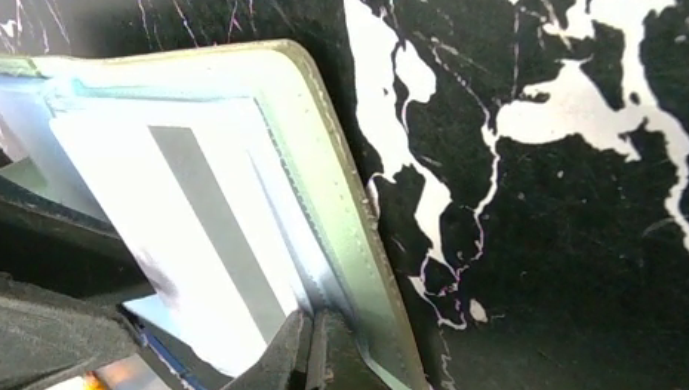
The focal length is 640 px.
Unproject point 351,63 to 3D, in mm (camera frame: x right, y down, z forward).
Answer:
(1, -20, 102)

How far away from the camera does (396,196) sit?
0.365ft

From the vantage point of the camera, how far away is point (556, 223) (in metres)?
0.087

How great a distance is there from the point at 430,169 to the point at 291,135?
27 mm

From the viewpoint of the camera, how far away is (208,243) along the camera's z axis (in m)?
0.157

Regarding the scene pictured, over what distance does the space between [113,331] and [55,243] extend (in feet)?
0.122

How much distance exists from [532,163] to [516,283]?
0.91 inches

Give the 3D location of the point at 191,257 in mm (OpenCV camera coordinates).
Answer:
(-40, 16, 167)

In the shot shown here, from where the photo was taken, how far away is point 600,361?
0.094 metres

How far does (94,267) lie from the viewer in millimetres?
181

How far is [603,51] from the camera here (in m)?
0.069

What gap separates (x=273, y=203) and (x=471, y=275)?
0.043m

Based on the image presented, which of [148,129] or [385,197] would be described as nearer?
[385,197]

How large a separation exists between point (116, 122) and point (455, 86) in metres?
0.100

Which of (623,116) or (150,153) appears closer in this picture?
(623,116)

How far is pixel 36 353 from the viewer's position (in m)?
0.159

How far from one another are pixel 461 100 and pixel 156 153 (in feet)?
0.279

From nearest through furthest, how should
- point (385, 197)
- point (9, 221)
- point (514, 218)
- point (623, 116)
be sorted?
point (623, 116) → point (514, 218) → point (385, 197) → point (9, 221)

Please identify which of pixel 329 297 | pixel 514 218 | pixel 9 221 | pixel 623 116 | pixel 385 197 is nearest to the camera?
pixel 623 116

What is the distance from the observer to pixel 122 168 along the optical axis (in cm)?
16.9

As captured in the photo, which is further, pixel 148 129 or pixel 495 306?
pixel 148 129

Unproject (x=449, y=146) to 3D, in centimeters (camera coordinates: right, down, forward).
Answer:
(1.5, -0.7, 9.5)

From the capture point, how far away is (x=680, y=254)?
74 millimetres
